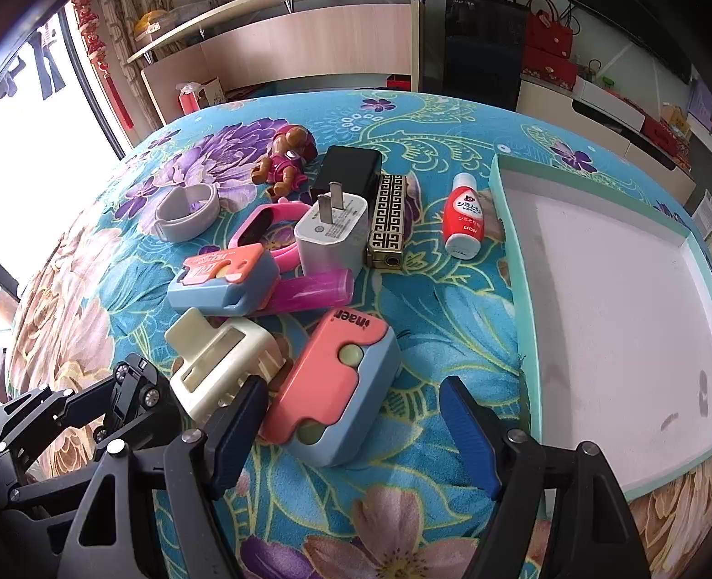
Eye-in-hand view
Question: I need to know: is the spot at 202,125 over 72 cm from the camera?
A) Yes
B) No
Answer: B

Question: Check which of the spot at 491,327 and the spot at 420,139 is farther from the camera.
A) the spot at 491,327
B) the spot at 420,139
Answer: B

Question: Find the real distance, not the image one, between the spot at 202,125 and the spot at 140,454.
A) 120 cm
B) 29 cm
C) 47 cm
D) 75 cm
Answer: C

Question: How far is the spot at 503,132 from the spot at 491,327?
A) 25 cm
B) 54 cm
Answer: A

